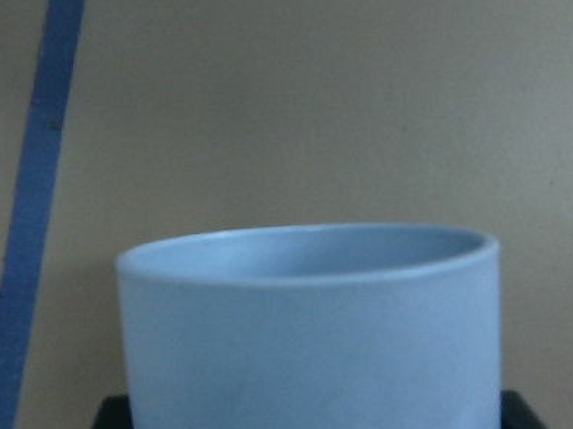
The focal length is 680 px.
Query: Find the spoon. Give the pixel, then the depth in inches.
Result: Not in frame.
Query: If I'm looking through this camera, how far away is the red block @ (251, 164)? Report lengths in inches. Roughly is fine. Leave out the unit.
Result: No red block in this image.
